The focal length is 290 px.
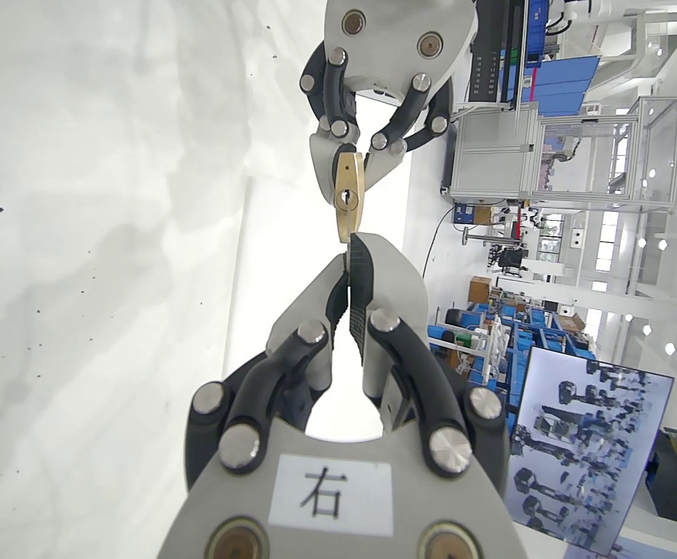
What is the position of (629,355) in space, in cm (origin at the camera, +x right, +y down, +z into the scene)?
(536.4, 142.9, 506.9)

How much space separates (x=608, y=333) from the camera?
5246 millimetres

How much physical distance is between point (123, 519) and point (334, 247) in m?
0.324

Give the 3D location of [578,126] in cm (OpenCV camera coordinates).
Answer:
(208.8, -131.2, 226.4)

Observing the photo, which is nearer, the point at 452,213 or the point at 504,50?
the point at 504,50

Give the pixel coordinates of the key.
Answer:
[348,258]

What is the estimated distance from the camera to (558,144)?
239.7cm

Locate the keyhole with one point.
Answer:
(345, 195)

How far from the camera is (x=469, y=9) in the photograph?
119 mm

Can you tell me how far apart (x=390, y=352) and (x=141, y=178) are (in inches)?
7.84

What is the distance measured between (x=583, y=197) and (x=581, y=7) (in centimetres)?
185.9

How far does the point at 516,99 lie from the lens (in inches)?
83.08

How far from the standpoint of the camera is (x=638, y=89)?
6281 millimetres

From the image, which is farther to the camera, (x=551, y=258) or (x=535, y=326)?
(x=551, y=258)

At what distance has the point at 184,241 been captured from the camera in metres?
0.214

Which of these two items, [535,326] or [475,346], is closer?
[475,346]

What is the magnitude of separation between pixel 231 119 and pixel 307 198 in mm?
115

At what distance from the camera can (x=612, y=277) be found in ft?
16.727

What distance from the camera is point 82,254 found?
0.164 metres
